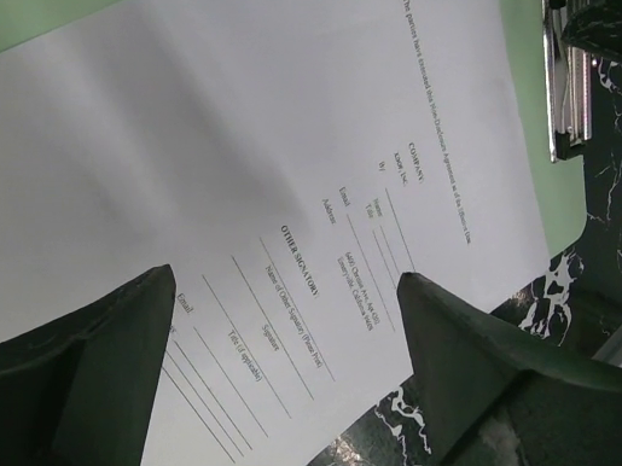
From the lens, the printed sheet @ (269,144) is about 7in away.
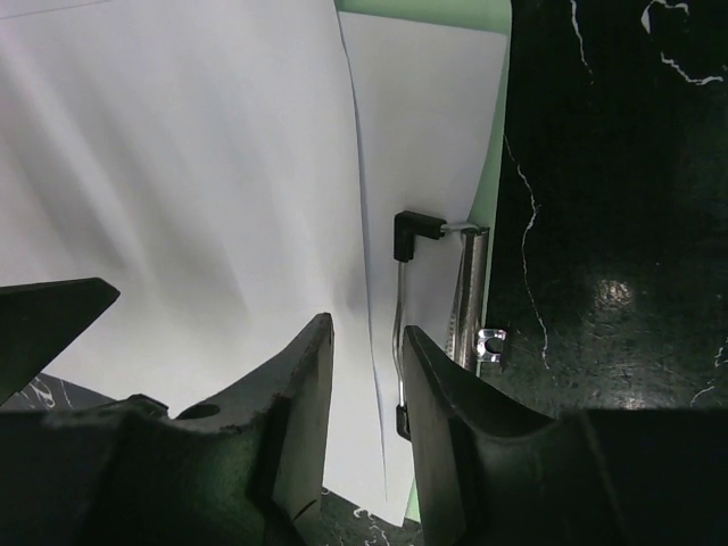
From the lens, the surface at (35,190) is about 9in away.
